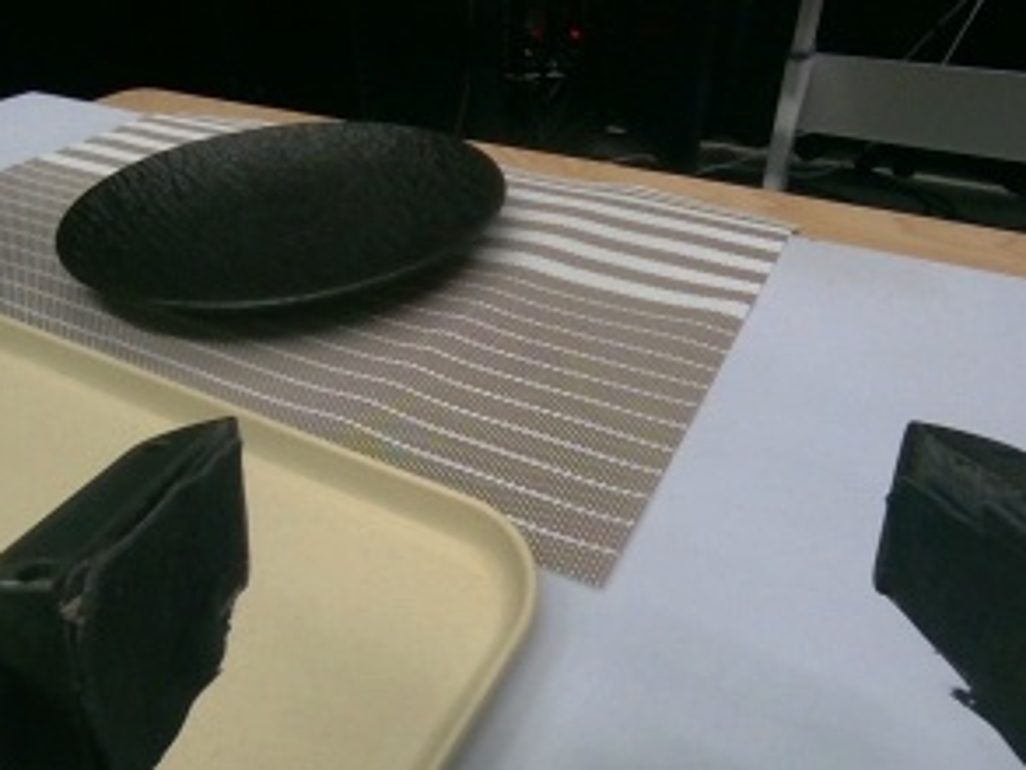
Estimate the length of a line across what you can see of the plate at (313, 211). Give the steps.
Actual span ≈ 20.3 cm
Opposite edges: (56, 243), (501, 188)
Apparent span = √((501 − 56)² + (243 − 188)²) = 448 px
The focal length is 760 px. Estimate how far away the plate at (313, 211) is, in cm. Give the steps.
Depth = focal length × actual span / apparent span = 760 × 20.3 / 448 = 34.4 cm
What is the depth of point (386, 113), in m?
1.571
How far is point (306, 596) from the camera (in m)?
0.205
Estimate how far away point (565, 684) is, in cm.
18.6
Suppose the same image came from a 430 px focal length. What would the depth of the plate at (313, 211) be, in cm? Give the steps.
Depth = focal length × actual span / apparent span = 430 × 20.3 / 448 = 19.5 cm
